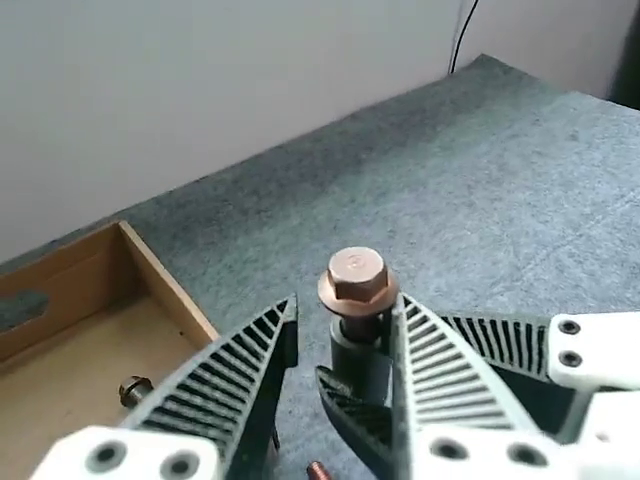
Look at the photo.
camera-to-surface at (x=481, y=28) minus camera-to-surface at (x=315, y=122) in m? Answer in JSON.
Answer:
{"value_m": 0.086}
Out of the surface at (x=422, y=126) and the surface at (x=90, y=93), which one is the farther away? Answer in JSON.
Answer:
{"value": "surface at (x=422, y=126)"}
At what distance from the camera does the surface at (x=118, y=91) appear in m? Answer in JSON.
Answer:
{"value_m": 0.401}
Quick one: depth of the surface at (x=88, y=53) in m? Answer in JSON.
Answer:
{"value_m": 0.367}
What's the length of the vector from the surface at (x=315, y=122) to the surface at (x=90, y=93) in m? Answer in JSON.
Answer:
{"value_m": 0.251}
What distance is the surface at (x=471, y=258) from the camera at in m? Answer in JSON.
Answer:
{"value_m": 0.346}
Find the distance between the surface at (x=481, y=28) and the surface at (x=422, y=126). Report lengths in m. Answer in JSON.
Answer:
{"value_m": 0.253}
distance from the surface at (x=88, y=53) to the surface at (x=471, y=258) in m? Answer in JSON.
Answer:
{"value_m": 0.344}
